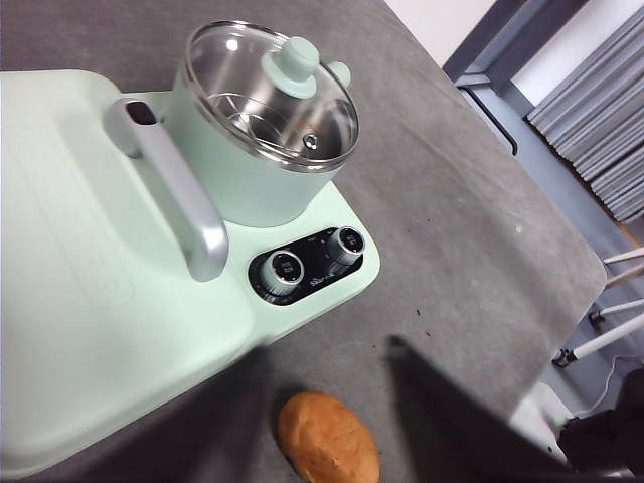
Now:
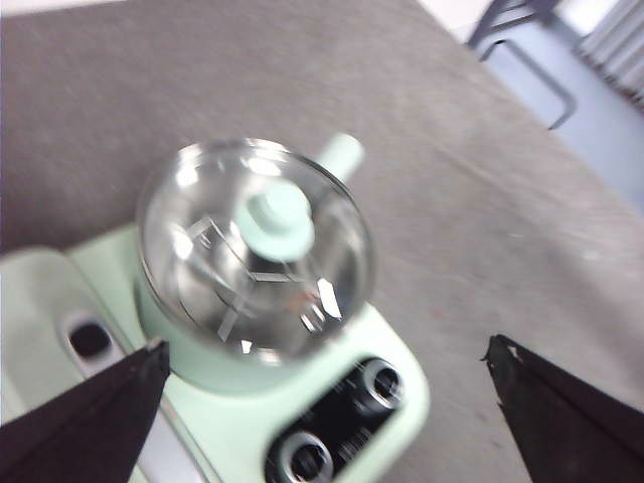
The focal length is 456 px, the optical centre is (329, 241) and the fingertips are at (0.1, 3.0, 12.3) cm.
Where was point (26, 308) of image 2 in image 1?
[81, 101]
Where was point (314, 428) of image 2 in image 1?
[294, 251]
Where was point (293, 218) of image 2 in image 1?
[309, 63]
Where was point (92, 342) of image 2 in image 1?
[142, 115]
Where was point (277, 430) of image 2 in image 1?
[263, 248]
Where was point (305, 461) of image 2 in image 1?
[284, 263]
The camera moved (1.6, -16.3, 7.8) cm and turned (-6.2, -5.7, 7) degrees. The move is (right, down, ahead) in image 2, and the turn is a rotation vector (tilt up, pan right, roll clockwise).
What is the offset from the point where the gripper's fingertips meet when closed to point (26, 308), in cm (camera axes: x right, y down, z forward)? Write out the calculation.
Match in image 1: (81, 101)
Lens distortion: small
With the camera's turn undone = (81, 101) rotated by (6.2, 5.7, -7) degrees = (112, 82)
Parallax in y = 82 - 308 = -226 px
Pixels from centre = 82 - 241 = -159 px
Depth = (focal length * move down - pixels from centre * move ahead) / parallax = (456 * (-16.3) - (-159) * 7.8) / (-226) = (-7432.8 - (-1240.2)) / (-226) = -6192.6 / (-226) = 27.4 cm
Right of the camera = (x - centre x) * depth / focal length = (26 - 329) * 27.4 / 456 = -18.2 cm
Down from the camera = (y - centre y) * depth / focal length = (308 - 241) * 27.4 / 456 = 4.0 cm
From the fingertips = (right, down, depth) - fingertips = (-18.2, 4.0, 27.4) - (0.1, 3.0, 12.3) = (-18.3, 1.0, 15.1) cm
Between the fingers? no
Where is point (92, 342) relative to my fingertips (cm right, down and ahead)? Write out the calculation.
Match in image 1: (142, 115)
Lens distortion: small
With the camera's turn undone = (142, 115) rotated by (6.2, 5.7, -7) degrees = (171, 87)
Parallax in y = 87 - 342 = -255 px
Pixels from centre = 87 - 241 = -154 px
Depth = (focal length * move down - pixels from centre * move ahead) / parallax = (456 * (-16.3) - (-154) * 7.8) / (-255) = (-7432.8 - (-1201.2)) / (-255) = -6231.6 / (-255) = 24.4 cm
Right of the camera = (x - centre x) * depth / focal length = (92 - 329) * 24.4 / 456 = -12.7 cm
Down from the camera = (y - centre y) * depth / focal length = (342 - 241) * 24.4 / 456 = 5.4 cm
From the fingertips = (right, down, depth) - fingertips = (-12.7, 5.4, 24.4) - (0.1, 3.0, 12.3) = (-12.8, 2.4, 12.1) cm
Between the fingers? no
